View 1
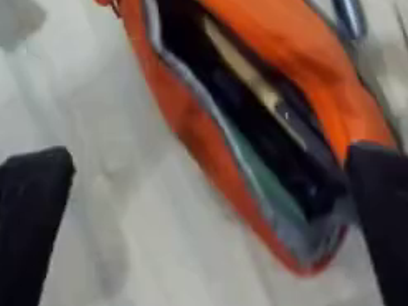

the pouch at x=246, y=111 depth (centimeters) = 33
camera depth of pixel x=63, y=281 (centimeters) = 44
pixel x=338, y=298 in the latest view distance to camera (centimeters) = 39
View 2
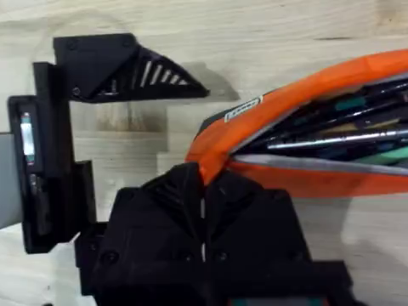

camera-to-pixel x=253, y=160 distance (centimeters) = 22
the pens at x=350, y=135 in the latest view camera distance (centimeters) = 24
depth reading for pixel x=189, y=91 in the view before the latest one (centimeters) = 29
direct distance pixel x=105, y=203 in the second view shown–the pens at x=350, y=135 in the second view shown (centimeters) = 27
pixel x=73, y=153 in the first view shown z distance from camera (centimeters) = 42
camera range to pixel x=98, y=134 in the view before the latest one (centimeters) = 41
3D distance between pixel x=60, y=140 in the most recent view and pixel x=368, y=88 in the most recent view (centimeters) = 23
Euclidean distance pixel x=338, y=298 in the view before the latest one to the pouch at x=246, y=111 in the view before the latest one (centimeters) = 14
